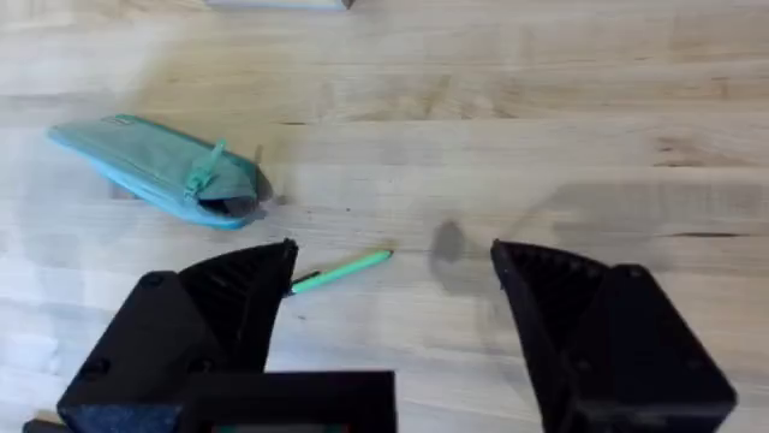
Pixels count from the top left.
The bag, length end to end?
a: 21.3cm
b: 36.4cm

a

